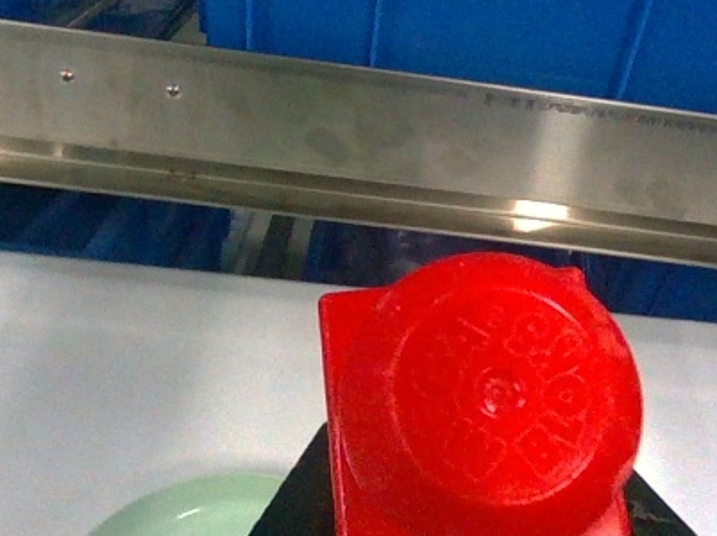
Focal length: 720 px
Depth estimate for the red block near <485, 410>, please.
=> approximately 65 millimetres
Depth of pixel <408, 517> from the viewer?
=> approximately 66 millimetres
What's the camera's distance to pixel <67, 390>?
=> approximately 431 millimetres
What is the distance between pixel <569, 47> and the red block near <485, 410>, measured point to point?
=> approximately 348 millimetres
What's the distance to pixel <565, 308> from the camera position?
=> approximately 69 millimetres
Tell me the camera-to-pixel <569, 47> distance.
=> approximately 373 millimetres
